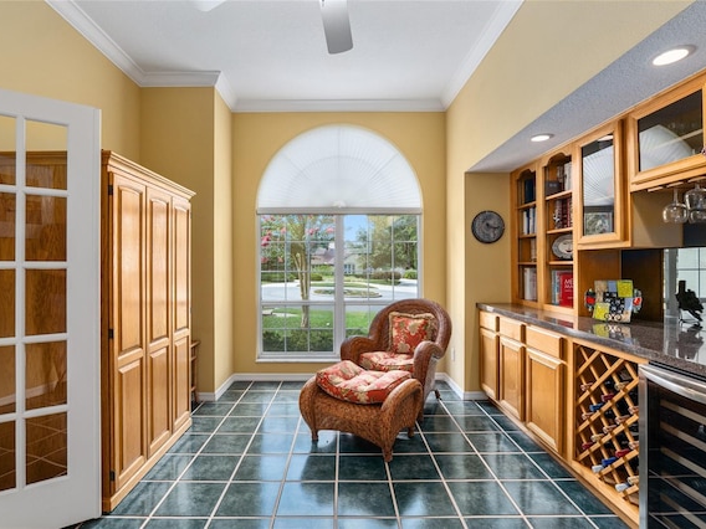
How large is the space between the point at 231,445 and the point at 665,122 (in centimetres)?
343

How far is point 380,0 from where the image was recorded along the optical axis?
2.84 meters

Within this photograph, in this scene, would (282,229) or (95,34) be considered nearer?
(95,34)

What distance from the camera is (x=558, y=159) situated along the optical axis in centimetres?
339

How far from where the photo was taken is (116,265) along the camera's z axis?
227 cm

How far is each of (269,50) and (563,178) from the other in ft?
8.81

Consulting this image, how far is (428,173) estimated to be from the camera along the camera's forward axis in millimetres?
4706

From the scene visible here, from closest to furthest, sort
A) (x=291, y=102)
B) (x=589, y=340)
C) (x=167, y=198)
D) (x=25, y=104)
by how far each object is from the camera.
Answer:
(x=25, y=104), (x=589, y=340), (x=167, y=198), (x=291, y=102)

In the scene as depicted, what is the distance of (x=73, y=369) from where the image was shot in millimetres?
2083

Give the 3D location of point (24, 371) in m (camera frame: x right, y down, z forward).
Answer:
(-1.65, 0.54, 1.98)

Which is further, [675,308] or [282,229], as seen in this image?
[282,229]

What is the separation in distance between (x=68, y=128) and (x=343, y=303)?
10.6ft

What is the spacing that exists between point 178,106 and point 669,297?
4.36 metres

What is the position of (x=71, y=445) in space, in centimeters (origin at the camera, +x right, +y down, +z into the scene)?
(-147, 95, 208)

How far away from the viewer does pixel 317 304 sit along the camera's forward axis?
475 cm

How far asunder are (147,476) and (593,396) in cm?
279

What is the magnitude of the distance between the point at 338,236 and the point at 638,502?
3454mm

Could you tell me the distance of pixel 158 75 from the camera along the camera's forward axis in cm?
386

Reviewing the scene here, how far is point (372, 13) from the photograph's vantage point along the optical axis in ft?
9.73

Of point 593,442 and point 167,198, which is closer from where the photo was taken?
point 593,442

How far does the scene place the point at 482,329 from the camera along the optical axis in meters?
3.91

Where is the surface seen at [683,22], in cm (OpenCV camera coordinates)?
(124, -91, 157)

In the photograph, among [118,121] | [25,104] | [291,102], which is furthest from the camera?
[291,102]
